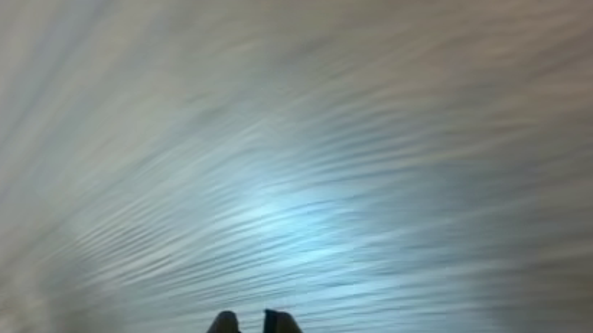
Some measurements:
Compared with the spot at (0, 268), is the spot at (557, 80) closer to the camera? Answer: yes
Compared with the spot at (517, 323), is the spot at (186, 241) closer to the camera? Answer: no
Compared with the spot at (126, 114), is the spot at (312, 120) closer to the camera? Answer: yes
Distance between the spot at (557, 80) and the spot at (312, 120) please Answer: It comes to 0.068 m.
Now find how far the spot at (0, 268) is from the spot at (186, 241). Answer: I'd say 0.255 m.
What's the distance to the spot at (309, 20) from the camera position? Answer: Close to 0.152 m.
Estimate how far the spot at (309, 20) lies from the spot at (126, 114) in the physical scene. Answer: Roughly 0.121 m in a straight line.
